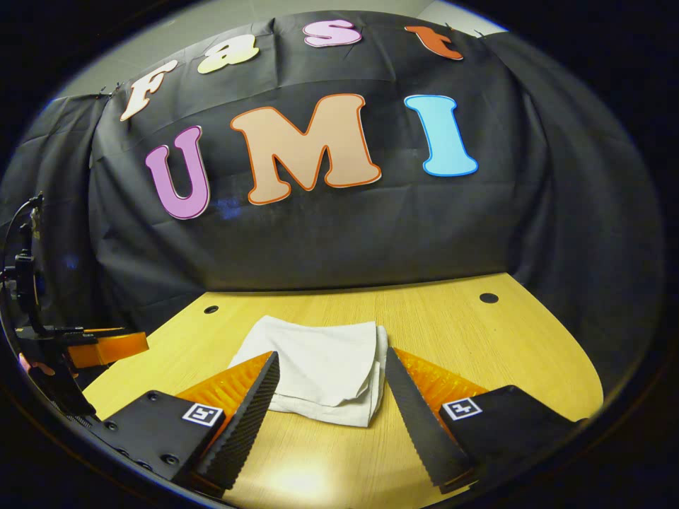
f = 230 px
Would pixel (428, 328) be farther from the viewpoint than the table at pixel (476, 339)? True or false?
True

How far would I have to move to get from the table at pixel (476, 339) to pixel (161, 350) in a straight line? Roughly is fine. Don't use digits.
Seventy-seven centimetres

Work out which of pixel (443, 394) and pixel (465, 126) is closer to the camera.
Pixel (443, 394)

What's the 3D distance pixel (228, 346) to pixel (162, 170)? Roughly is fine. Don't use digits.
Sixty centimetres

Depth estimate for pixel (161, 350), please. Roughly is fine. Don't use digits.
Forty-two centimetres

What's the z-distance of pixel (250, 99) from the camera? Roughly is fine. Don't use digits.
Forty-seven centimetres

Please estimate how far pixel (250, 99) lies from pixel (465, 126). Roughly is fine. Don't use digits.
Sixty-one centimetres

